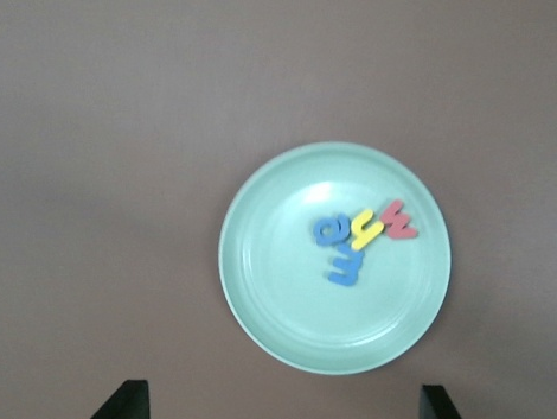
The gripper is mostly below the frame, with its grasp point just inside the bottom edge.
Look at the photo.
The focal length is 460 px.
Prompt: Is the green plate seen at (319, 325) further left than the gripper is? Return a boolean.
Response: False

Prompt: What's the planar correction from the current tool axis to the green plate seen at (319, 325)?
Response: The alignment correction needed for the green plate seen at (319, 325) in the gripper's frame is 1 centimetre right and 4 centimetres down.

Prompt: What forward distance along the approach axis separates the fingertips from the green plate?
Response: Along the gripper's pointing direction, the green plate lies ahead of the fingertips by 25 centimetres.

